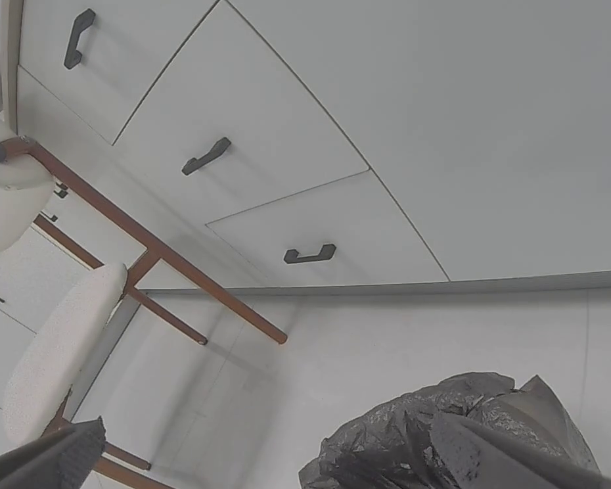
depth from camera for the surface at 133,20
(Unit: cm) Roughly 28.5 centimeters
How far is the surface at 378,256 from me, looking through this camera in cm? Roughly 49.1 centimeters
Depth estimate for the surface at 71,156, please. (Unit: cm) Roughly 59.6 centimeters
How far away does the surface at 87,123 sit from the point where this was shot in cm? Roughly 47.5 centimeters
Compared to the surface at 165,140, how much farther from the lens is the surface at 270,221 in cm? Roughly 7.6 centimeters
